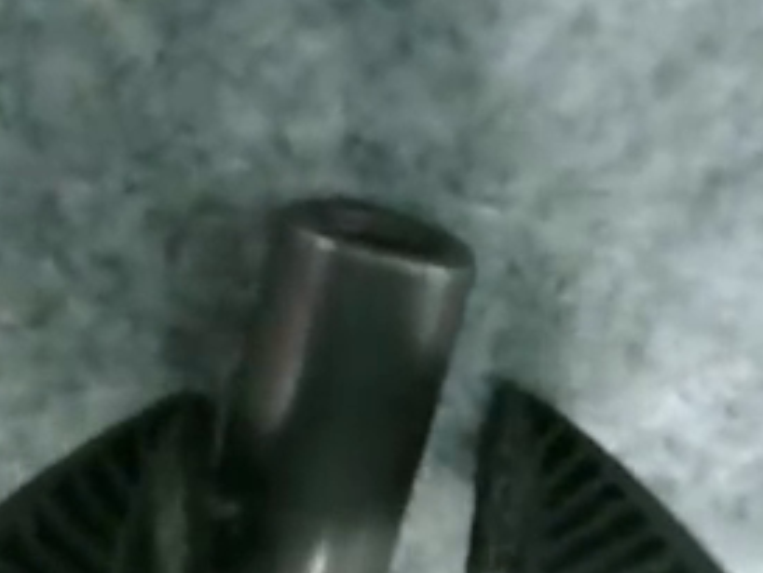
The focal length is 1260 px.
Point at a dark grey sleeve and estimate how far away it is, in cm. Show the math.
Position in the image: (342, 367)
Endpoints: (230, 380), (425, 437)
Apparent size = √((425 - 230)² + (437 - 380)²) = 203 px
Physical size ≈ 1.7 cm
Depth = focal length · physical size / apparent size = 1260 · 1.7 / 203 = 10.6 cm
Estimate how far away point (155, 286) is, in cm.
11.9
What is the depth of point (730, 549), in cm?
12.0
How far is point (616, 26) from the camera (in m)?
0.110
